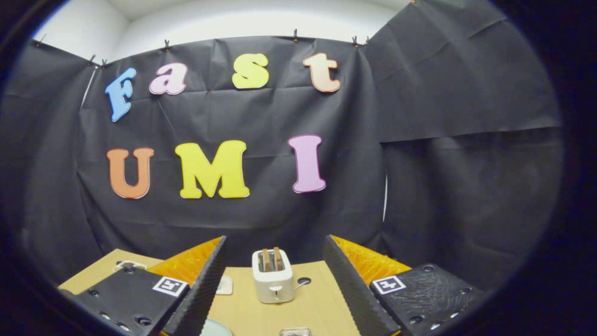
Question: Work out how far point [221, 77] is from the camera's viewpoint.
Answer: roughly 0.857 meters

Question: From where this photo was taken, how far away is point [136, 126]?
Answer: roughly 0.744 meters

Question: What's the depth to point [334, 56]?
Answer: roughly 0.994 meters

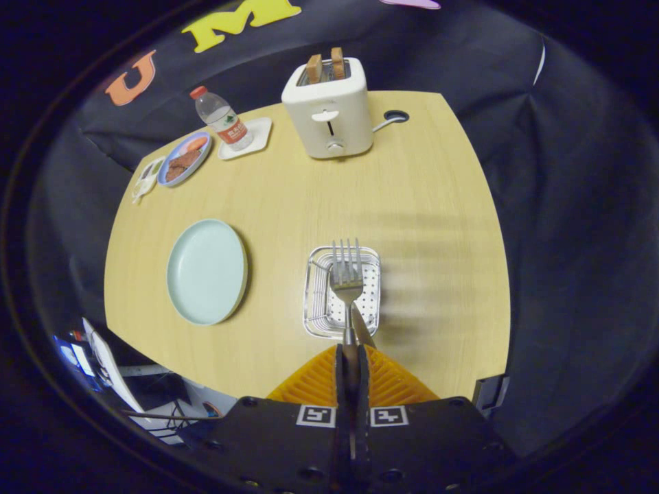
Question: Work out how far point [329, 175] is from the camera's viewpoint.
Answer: roughly 0.383 meters

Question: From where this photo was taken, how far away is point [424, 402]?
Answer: roughly 0.058 meters

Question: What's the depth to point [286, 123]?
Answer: roughly 0.463 meters

